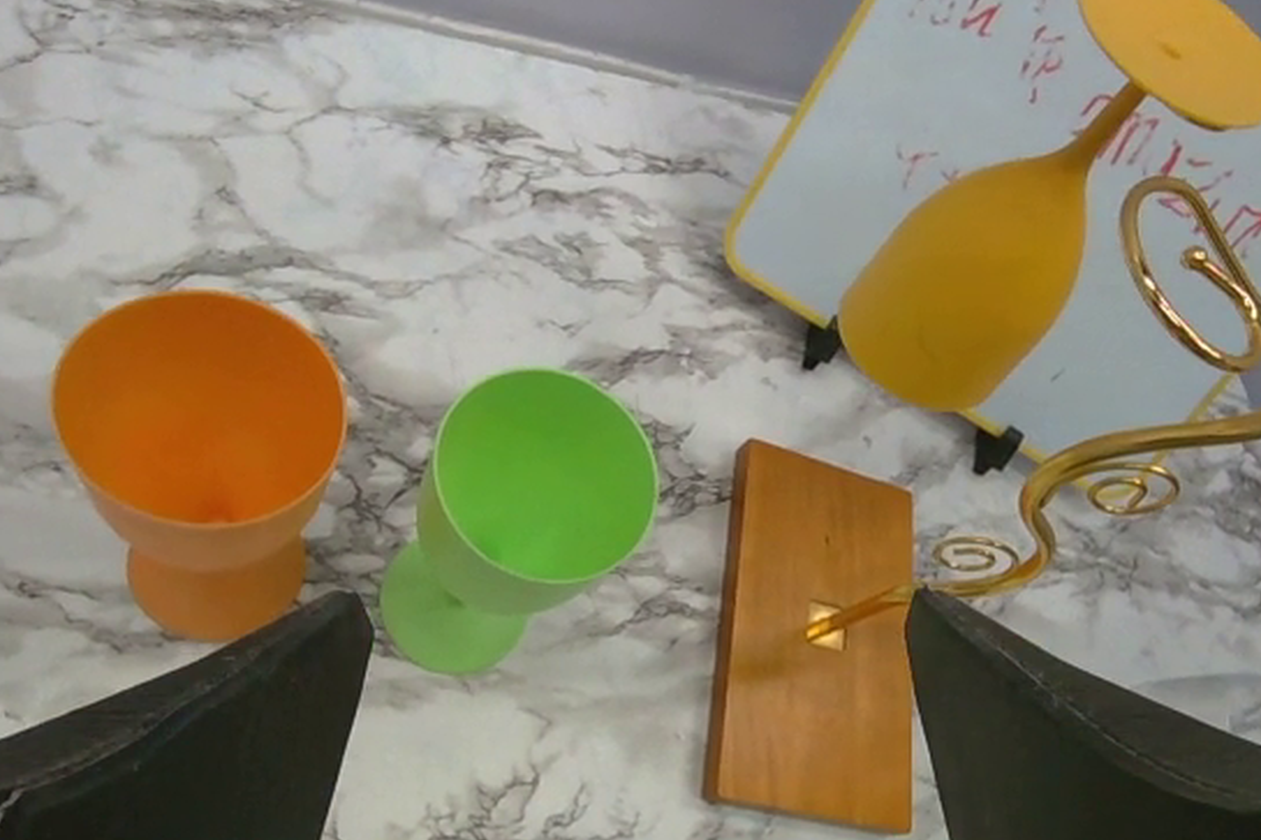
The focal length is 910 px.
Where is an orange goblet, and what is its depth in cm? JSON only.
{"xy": [200, 406], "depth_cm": 33.2}
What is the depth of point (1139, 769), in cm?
7.7
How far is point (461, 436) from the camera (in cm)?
33.5
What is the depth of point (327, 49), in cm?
55.6
